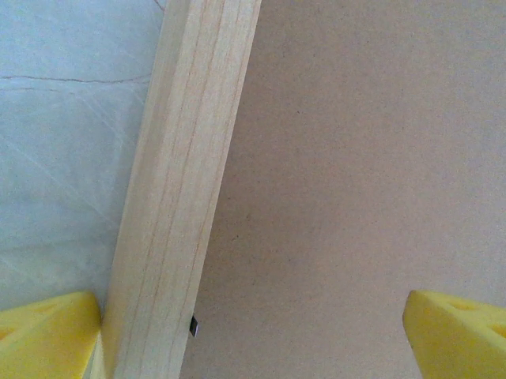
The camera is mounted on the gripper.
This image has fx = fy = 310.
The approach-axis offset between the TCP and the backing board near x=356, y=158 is 0.07 m.
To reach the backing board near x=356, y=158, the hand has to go right.
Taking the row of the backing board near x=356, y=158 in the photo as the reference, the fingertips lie below it.
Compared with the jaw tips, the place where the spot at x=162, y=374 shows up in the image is lower.
